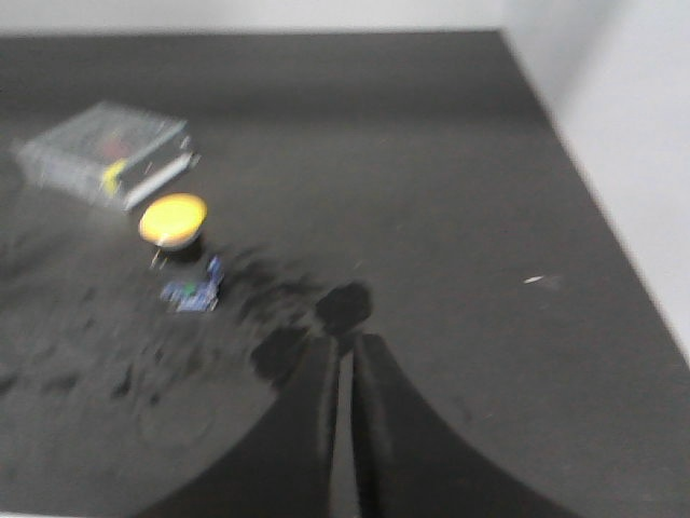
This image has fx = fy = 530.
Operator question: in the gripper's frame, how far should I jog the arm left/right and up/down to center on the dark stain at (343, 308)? 0.1 cm right, 10.9 cm down
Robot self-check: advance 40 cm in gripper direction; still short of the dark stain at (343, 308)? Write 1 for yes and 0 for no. 0
